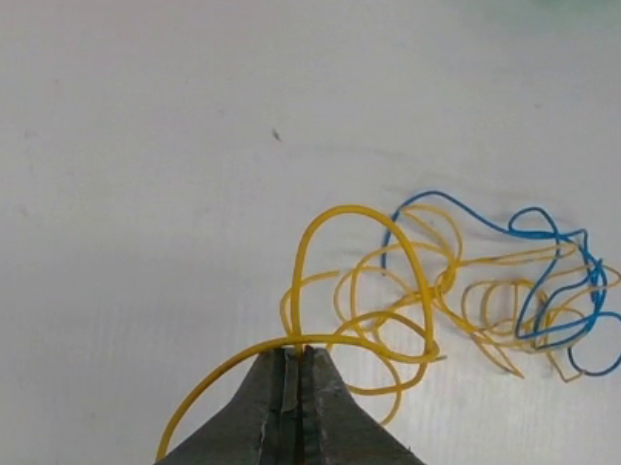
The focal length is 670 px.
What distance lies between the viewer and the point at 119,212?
33.9 cm

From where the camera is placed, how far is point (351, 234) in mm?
337

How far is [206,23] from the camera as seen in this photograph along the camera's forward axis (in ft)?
1.176

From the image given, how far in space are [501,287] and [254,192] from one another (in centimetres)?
13.4

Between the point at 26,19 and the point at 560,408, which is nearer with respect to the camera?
the point at 560,408

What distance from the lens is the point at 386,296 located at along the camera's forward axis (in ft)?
1.086

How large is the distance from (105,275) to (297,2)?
6.90 inches

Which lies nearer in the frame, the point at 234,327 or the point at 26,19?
the point at 234,327

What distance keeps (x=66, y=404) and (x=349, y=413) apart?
10.40 inches

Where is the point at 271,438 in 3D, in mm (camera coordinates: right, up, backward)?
(-6, -29, -90)

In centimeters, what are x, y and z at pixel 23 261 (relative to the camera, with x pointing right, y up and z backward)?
(-14.6, -1.5, -33.5)

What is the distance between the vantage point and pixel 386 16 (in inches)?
14.17

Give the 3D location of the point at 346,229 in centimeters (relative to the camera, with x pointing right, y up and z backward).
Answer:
(1.8, 0.1, -33.8)

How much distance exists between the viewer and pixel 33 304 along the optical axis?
1.085ft

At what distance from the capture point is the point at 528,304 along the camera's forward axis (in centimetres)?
33.1

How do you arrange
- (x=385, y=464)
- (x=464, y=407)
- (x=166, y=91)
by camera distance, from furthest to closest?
1. (x=166, y=91)
2. (x=464, y=407)
3. (x=385, y=464)

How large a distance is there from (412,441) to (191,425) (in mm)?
110

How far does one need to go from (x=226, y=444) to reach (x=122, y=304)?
0.259m

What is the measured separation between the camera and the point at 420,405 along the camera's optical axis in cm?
32.3

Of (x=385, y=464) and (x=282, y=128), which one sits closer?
(x=385, y=464)

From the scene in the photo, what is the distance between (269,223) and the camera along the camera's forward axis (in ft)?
1.107

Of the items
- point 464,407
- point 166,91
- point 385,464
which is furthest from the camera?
point 166,91

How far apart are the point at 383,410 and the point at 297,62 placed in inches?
7.27
